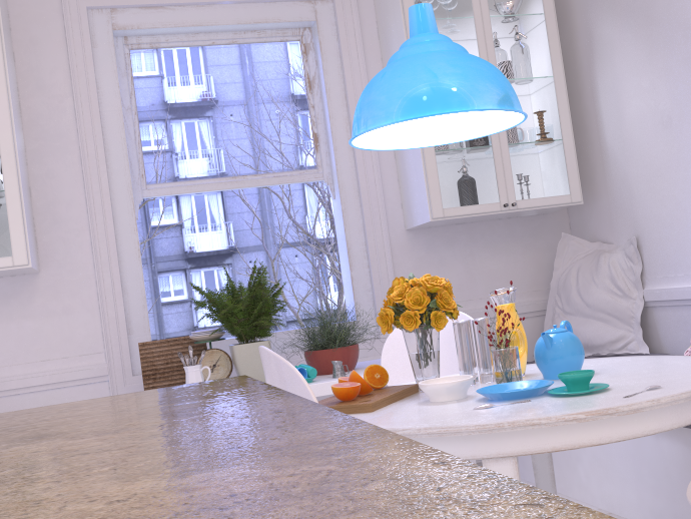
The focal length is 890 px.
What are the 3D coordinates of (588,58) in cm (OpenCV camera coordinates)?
(123, -101, 445)

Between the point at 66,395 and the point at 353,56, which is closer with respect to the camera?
the point at 66,395

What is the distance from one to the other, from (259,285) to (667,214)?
6.07ft

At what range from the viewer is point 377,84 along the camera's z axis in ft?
8.77

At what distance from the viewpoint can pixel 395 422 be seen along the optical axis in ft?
6.75

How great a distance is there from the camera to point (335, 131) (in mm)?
4586

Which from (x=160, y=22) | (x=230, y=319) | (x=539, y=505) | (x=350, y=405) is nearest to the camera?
(x=539, y=505)

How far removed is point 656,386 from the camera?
2004 millimetres

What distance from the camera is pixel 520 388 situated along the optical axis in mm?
2293

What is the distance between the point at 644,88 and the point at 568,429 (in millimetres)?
2606

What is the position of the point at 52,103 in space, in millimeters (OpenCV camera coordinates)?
(-1379, -733, 4220)

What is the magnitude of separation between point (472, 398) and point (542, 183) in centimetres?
230

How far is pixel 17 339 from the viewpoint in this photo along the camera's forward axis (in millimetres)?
4110

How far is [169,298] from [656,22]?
486cm

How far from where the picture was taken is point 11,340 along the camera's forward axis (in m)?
4.10

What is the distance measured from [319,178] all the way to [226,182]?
1.59 feet

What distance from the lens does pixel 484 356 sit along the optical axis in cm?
257

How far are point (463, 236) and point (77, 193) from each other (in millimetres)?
1947

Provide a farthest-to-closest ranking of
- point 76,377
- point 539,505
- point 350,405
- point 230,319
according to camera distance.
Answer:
point 76,377, point 230,319, point 350,405, point 539,505

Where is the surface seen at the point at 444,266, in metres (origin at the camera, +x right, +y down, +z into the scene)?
(0.52, 0.03, 4.64)

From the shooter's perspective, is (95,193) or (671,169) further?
(95,193)

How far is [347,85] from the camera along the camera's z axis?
4581mm

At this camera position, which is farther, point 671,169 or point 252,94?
point 252,94
